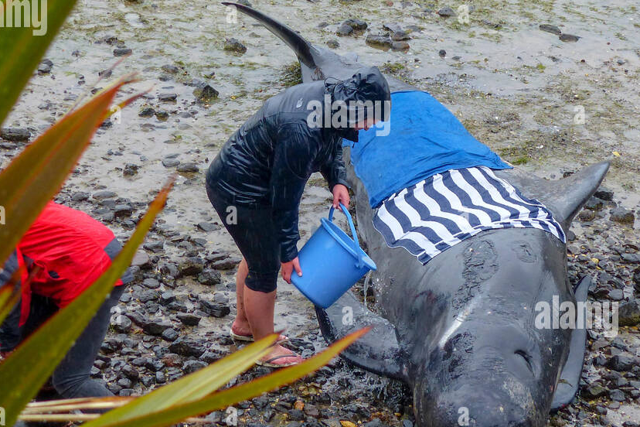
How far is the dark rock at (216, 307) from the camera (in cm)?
552.0
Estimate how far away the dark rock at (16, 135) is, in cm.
702.7
